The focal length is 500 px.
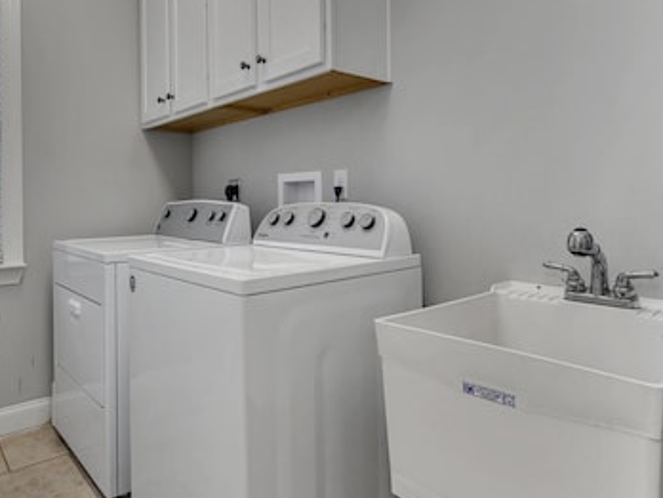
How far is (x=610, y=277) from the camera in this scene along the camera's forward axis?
133 centimetres

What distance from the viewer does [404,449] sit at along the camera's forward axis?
1081 millimetres

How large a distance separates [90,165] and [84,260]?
31.4 inches

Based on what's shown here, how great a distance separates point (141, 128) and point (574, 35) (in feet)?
7.13

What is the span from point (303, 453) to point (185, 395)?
0.34 m

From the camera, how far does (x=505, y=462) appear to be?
3.08 ft

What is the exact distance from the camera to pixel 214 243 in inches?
83.0

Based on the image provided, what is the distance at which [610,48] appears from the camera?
4.14ft

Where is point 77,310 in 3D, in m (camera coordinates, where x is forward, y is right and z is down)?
(1.99, -1.06, 0.25)

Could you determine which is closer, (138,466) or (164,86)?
(138,466)

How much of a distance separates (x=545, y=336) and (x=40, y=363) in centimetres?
228

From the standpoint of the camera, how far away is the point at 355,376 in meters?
1.42

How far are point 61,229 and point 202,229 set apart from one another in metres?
0.80

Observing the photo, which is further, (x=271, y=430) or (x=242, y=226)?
(x=242, y=226)

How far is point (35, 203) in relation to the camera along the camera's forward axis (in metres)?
2.30

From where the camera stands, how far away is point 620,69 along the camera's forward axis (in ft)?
4.12

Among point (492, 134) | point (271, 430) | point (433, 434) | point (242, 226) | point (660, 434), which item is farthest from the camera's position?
point (242, 226)

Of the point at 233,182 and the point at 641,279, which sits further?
the point at 233,182

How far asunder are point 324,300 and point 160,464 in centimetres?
71

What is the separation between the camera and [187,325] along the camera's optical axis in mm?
1305

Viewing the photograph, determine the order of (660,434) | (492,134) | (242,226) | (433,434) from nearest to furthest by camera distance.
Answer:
(660,434), (433,434), (492,134), (242,226)

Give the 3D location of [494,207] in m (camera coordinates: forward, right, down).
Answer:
(1.53, 0.47, -0.13)

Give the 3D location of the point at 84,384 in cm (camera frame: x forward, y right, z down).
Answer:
(196, -100, 53)
